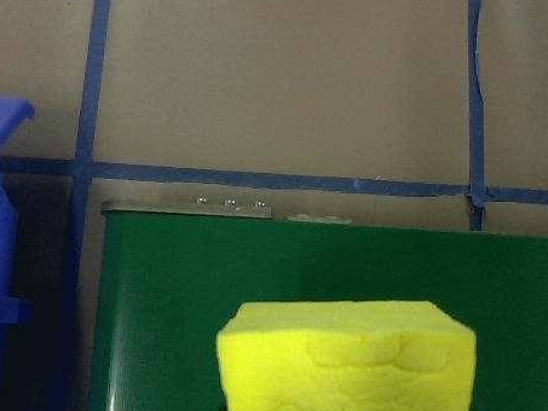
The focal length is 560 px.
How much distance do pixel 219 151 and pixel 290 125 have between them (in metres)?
0.047

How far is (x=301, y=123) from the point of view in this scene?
351 millimetres

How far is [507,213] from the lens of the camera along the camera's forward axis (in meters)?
0.345

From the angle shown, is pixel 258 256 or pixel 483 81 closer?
pixel 258 256

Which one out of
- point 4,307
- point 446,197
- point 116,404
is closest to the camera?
point 116,404

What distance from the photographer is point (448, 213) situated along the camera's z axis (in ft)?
1.126

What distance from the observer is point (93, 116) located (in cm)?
34.5

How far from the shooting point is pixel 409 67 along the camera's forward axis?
1.193ft

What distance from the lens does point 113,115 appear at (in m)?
0.346

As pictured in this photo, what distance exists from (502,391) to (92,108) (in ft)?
0.907

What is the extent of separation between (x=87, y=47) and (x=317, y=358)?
0.288m

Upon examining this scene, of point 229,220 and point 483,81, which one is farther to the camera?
point 483,81

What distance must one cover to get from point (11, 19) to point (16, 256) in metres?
0.147

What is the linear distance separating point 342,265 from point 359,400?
13.5cm

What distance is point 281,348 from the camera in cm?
13.3

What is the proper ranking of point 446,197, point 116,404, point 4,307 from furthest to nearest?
point 446,197, point 4,307, point 116,404

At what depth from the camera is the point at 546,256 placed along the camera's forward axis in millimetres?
267

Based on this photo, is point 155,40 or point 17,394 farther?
point 155,40

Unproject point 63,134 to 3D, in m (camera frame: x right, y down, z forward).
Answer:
(-0.125, -0.042, 0.341)

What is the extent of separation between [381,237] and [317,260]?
33mm

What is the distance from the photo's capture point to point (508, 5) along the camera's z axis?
378 millimetres

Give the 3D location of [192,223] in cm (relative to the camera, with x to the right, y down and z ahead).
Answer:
(-3.8, 0.8, 26.7)

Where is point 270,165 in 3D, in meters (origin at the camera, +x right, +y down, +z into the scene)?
(-0.002, -0.025, 0.344)
